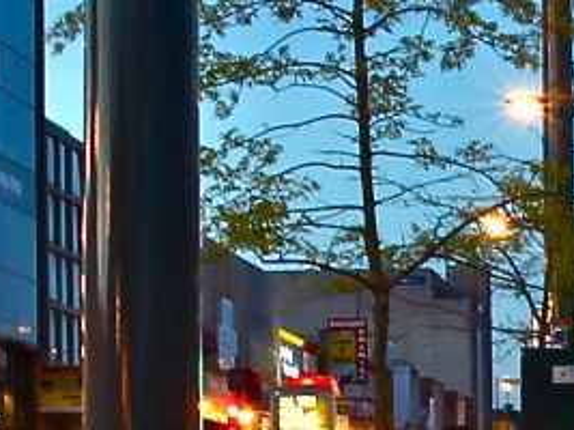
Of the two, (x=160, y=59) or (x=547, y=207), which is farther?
(x=547, y=207)

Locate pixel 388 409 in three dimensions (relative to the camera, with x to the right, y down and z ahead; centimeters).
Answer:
(70, 135, 3902)

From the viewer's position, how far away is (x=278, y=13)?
34.5 meters

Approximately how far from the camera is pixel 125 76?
35.1ft

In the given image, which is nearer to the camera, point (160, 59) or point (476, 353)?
point (160, 59)

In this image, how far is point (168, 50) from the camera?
10.7 metres

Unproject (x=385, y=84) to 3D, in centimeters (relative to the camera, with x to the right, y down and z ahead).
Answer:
(62, -82, 3551)

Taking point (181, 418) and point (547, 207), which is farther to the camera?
point (547, 207)

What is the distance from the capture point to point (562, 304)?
39551 millimetres

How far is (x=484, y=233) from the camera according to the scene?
37.8 m

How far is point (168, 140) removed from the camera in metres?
10.7

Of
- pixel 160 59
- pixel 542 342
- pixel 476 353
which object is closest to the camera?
pixel 160 59

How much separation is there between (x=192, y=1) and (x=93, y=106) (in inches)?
12.6

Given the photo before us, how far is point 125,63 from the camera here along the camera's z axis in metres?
10.7

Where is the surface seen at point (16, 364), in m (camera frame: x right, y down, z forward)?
(-3.83, 2.13, 80.43)

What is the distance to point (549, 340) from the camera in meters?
42.1

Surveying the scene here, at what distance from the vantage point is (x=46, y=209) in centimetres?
7862

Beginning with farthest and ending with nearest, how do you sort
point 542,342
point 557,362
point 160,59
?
point 542,342 → point 557,362 → point 160,59

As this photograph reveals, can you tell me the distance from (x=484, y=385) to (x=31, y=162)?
2134cm

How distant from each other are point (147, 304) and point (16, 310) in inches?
2720

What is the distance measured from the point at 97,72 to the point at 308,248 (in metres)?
25.5

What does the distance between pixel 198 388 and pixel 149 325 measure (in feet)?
1.22

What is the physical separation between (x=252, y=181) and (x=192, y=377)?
25075 mm
